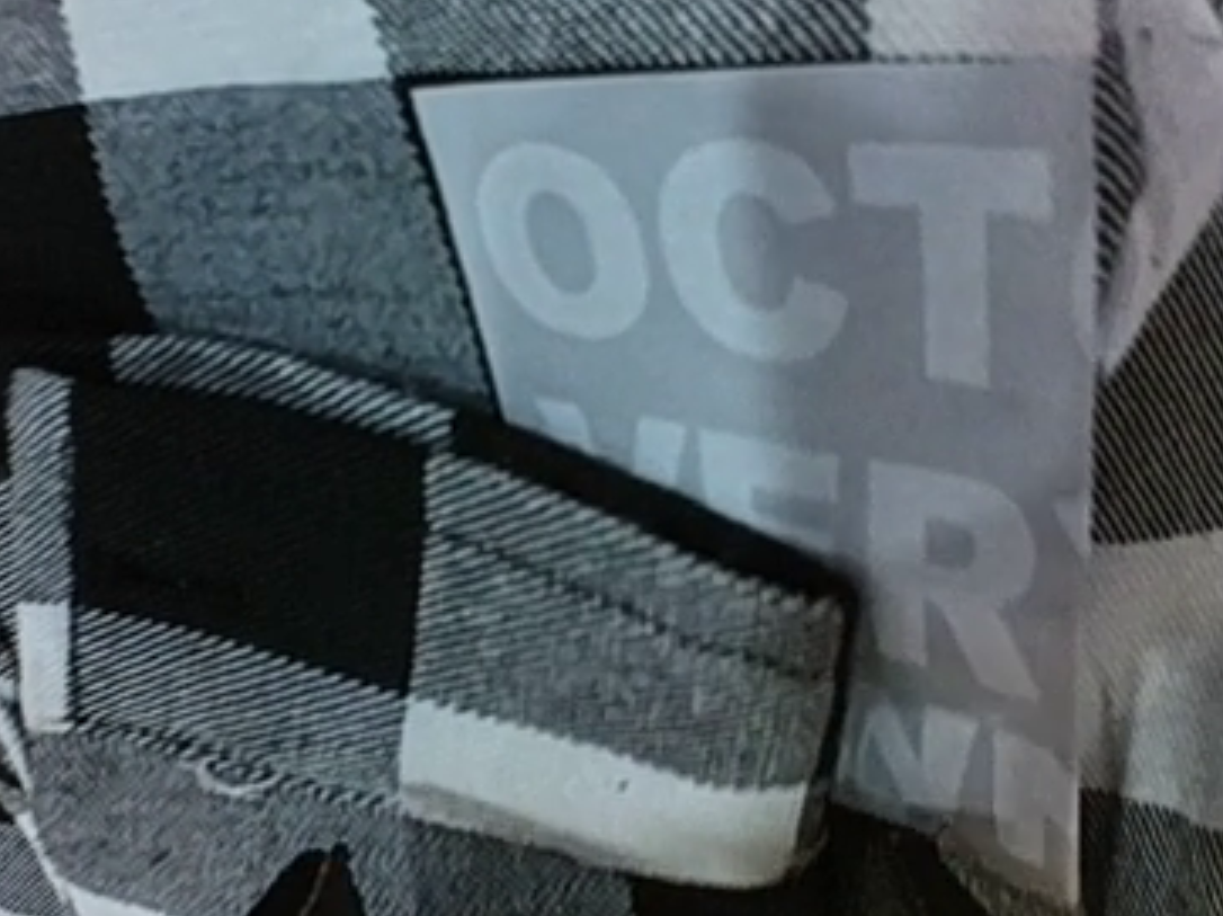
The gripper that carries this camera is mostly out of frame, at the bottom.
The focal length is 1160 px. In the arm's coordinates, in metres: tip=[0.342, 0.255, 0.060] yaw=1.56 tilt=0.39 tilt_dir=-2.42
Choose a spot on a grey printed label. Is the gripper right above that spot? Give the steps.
Grey printed label: pixel (782, 288)
Spot straight below the gripper: (631, 857)
Gap right in the picture: about 0.014 m
Gap up in the picture: about 0.056 m
Picture right, in the arm's axes = (cos(yaw), sin(yaw)) = (cos(1.56), sin(1.56)) = (0.011, 1.000)
Picture up, in the arm's axes = (-sin(yaw), cos(yaw)) = (-1.000, 0.011)
Move = gap right * picture right + gap up * picture up = 0.014 * (0.011, 1.000) + 0.056 * (-1.000, 0.011) = (-0.056, 0.015) m
New position = tip + move = (0.342, 0.255) + (-0.056, 0.015) = (0.286, 0.270) m
Length of the move = sqrt((-0.056)^2 + 0.015^2) = 0.058 m
Lined up (within 0.02 m)? 0.058 >= 0.02, so no
